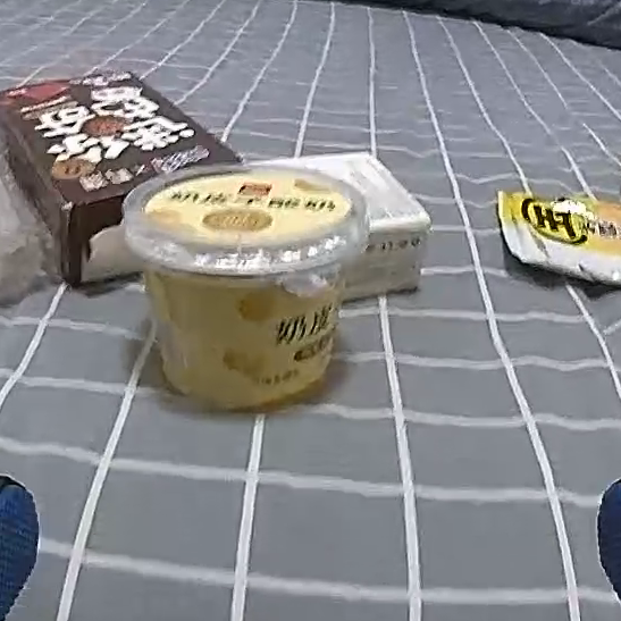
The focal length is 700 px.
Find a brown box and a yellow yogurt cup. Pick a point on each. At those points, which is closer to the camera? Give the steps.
Brown box: at (82, 140), depth ≈ 32.5 cm
Yellow yogurt cup: at (246, 253), depth ≈ 20.9 cm
Comparison: 20.9 < 32.5
Answer: yellow yogurt cup
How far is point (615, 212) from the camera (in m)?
0.383
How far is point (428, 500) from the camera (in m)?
0.209
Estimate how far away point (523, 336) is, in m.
0.296
